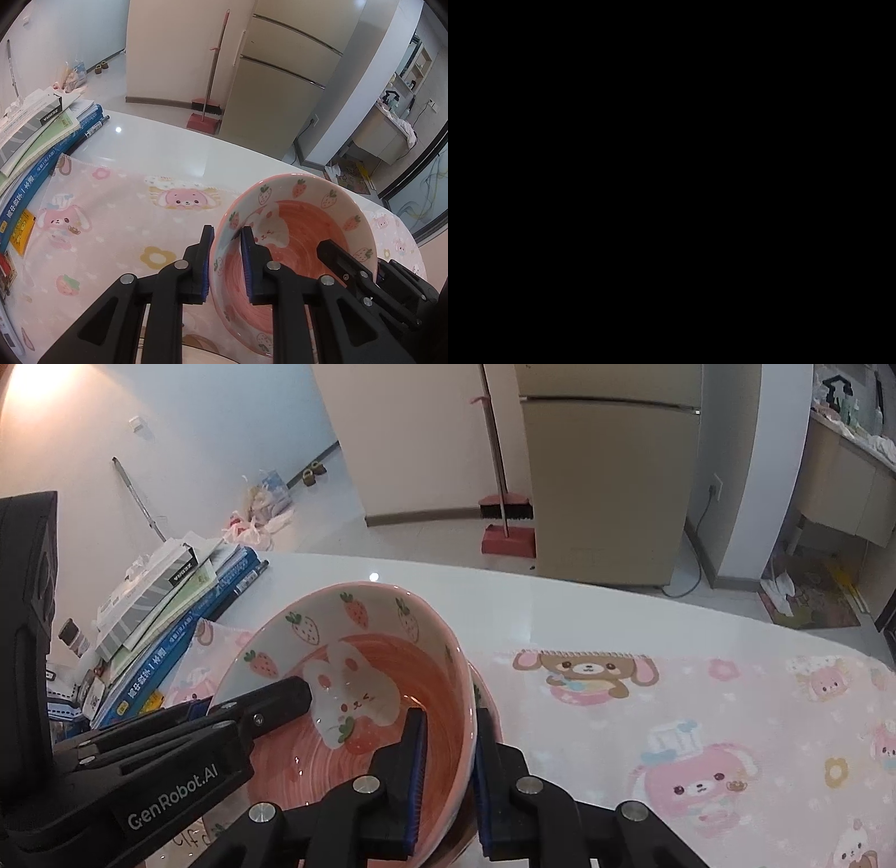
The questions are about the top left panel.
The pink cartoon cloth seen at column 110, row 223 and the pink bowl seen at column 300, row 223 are 19 cm apart.
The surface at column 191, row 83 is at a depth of 129 cm.
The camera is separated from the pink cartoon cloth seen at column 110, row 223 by 16 cm.
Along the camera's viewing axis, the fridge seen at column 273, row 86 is 86 cm out.
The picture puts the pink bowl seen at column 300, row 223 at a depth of 14 cm.
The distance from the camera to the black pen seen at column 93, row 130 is 23 cm.
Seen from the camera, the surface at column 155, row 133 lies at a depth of 26 cm.
